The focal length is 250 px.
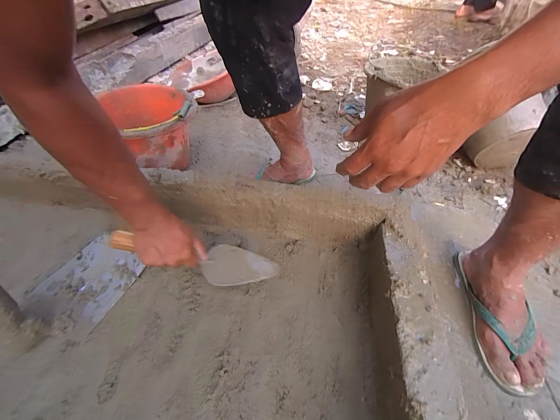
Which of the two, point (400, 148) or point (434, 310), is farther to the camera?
point (434, 310)

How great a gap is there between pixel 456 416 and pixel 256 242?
1.481 feet

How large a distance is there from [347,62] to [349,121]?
0.666 m

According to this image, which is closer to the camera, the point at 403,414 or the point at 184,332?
the point at 403,414

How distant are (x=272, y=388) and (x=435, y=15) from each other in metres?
2.671

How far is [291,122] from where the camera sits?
56.0 centimetres

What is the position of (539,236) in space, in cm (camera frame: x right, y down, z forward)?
(39.5, 4.0, 37.3)

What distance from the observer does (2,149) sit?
0.844 meters

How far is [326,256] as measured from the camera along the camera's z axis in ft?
1.920

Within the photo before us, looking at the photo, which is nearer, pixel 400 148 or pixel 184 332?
pixel 400 148

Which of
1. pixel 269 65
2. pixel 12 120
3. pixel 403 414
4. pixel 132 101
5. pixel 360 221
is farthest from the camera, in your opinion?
pixel 12 120

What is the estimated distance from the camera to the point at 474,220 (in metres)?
0.662

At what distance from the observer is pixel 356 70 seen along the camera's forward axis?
4.459 feet

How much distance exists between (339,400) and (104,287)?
521 mm

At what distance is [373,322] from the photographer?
1.506 ft

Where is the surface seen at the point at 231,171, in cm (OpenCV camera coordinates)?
(-15.4, -12.0, 77.0)

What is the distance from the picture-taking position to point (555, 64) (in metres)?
0.180

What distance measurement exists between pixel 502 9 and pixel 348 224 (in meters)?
2.215

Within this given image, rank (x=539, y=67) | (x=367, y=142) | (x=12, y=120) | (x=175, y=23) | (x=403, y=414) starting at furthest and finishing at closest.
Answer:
(x=175, y=23) > (x=12, y=120) > (x=403, y=414) > (x=367, y=142) > (x=539, y=67)

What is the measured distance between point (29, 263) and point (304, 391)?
2.185ft

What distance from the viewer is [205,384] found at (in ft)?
1.395

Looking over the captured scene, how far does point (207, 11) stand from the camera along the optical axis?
0.381 m

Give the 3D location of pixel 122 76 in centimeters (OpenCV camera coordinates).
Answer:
(-71.2, -60.1, 110.5)
